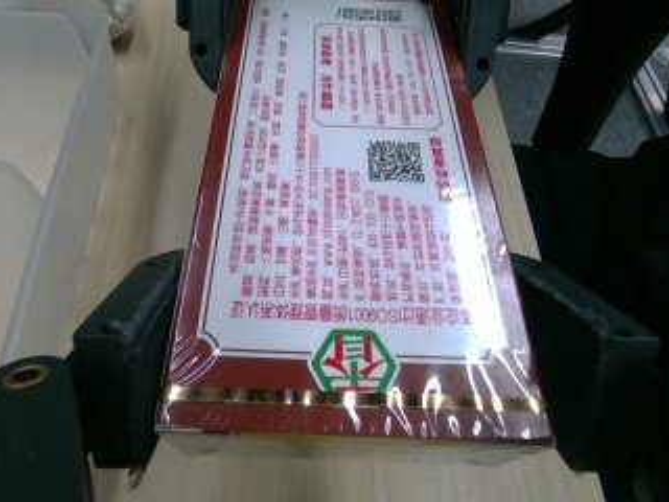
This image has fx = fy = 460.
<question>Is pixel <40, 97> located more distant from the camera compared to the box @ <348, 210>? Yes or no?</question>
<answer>Yes</answer>
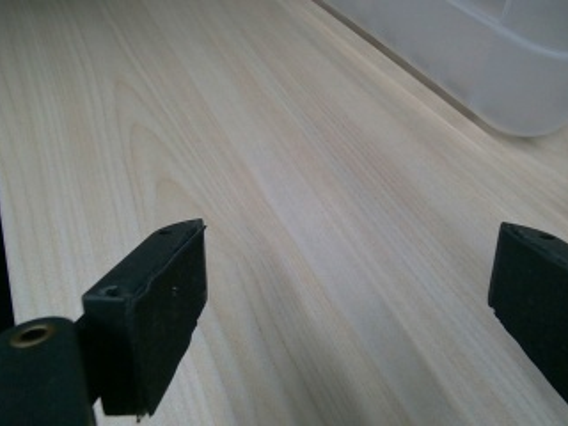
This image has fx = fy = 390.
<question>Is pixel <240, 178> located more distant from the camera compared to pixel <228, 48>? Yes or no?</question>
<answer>No</answer>
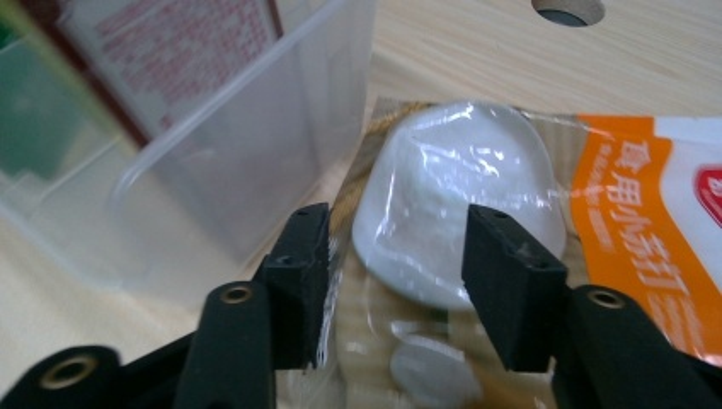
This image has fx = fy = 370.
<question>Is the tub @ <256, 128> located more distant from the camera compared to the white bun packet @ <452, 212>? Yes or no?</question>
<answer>No</answer>
